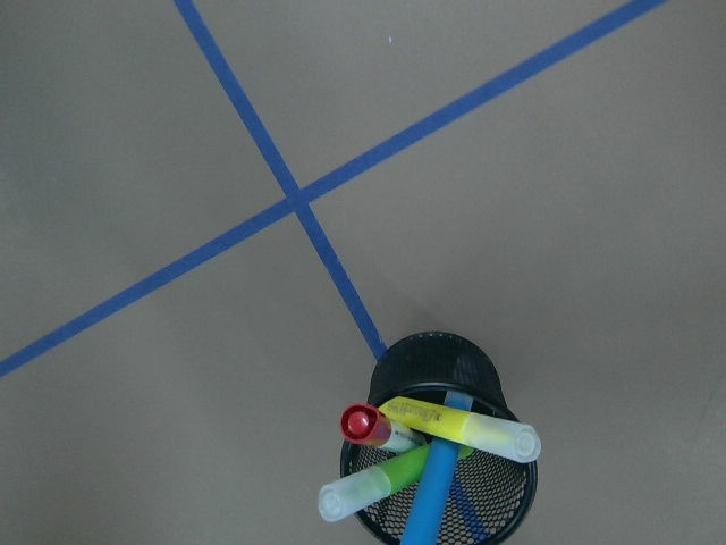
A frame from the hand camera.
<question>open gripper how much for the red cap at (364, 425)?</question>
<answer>Something like 0.6 inches.</answer>
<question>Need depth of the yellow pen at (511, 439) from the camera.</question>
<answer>I'd say 8.4 inches.</answer>
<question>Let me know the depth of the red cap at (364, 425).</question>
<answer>7.9 inches or so.</answer>
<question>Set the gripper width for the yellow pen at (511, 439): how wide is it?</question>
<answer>About 0.5 inches across.</answer>
